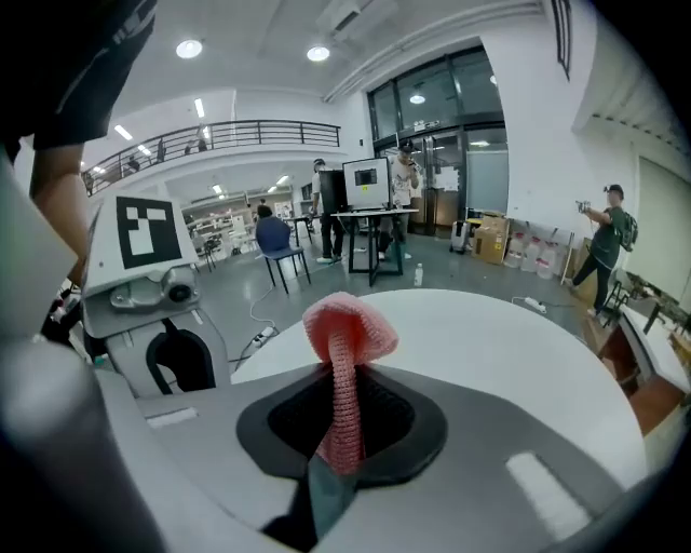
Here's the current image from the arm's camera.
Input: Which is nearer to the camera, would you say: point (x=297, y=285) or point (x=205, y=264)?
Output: point (x=297, y=285)
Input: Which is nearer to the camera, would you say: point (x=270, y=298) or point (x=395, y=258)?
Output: point (x=270, y=298)
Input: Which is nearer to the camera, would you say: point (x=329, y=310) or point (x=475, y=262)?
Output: point (x=329, y=310)
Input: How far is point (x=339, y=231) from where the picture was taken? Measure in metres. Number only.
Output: 2.44
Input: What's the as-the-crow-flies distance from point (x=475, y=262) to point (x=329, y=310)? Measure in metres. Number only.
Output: 3.03
